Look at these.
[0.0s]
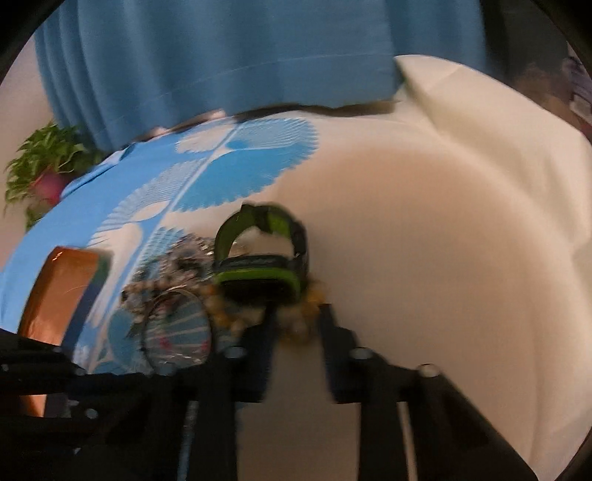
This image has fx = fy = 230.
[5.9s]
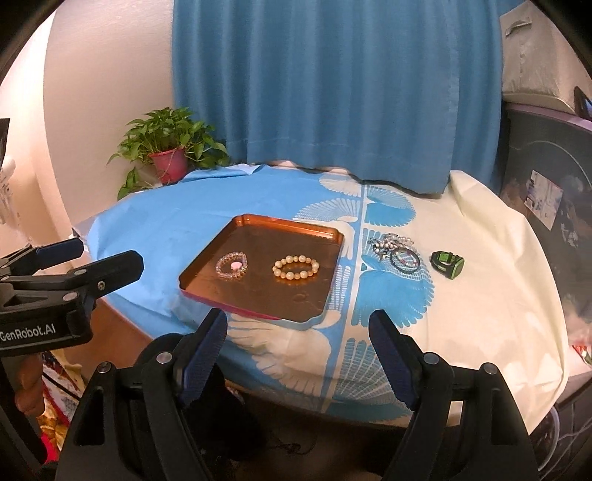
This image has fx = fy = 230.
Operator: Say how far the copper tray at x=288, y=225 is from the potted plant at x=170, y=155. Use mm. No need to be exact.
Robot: 529 millimetres
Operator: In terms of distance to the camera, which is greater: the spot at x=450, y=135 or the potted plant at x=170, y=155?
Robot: the potted plant at x=170, y=155
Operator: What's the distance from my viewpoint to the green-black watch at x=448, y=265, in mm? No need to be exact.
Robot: 373 millimetres
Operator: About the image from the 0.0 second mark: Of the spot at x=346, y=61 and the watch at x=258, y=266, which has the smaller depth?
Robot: the watch at x=258, y=266
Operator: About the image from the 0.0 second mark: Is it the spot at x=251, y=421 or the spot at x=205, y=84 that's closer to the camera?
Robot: the spot at x=251, y=421
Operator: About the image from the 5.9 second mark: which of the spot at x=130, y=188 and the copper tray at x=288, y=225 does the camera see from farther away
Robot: the spot at x=130, y=188
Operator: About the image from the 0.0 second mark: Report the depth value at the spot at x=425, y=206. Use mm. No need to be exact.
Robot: 174 millimetres
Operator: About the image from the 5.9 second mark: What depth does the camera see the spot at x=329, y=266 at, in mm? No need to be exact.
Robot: 408 millimetres
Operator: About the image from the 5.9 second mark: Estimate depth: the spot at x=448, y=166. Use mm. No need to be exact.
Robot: 577 millimetres
